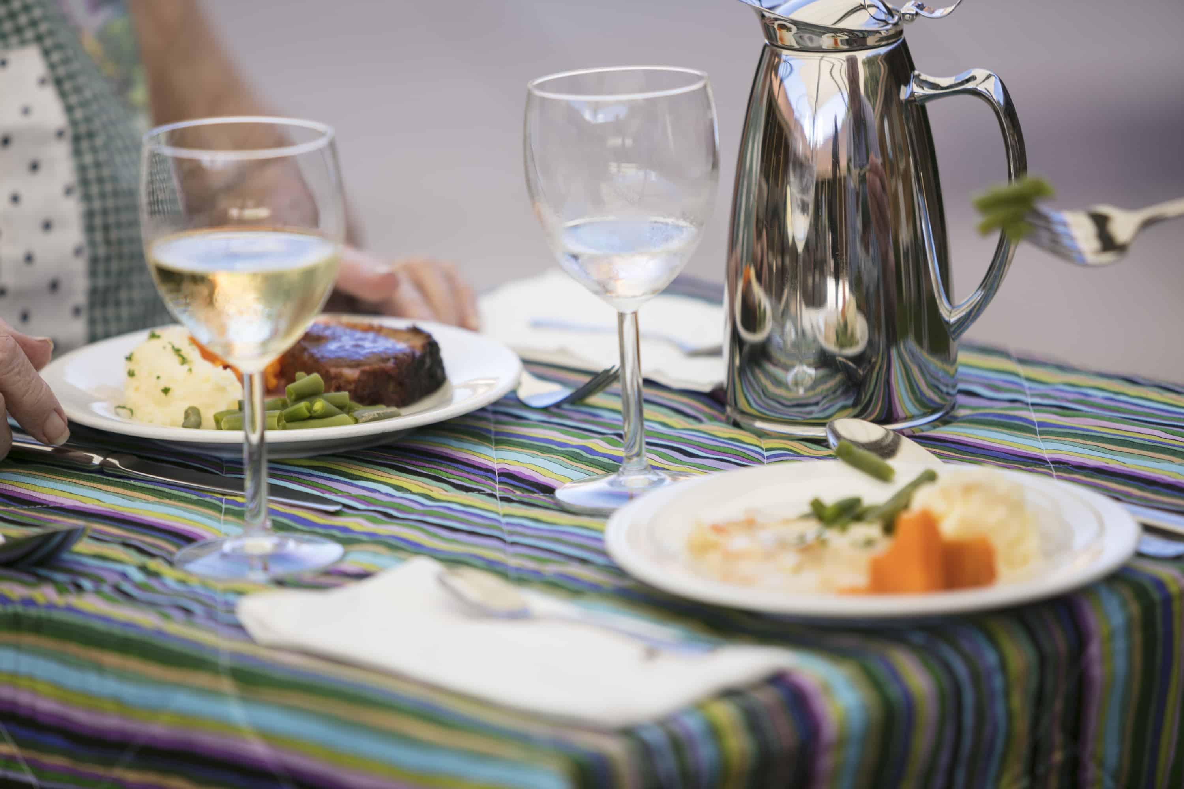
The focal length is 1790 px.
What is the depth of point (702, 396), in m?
1.066
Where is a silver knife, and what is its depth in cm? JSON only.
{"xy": [161, 473], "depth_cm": 90.5}
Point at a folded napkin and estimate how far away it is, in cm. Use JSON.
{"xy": [499, 652], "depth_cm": 67.4}
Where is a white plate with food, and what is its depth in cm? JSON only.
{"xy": [856, 545], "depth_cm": 73.2}
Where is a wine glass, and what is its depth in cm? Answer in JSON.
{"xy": [246, 281], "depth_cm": 73.4}
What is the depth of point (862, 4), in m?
0.914
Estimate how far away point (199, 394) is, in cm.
98.2
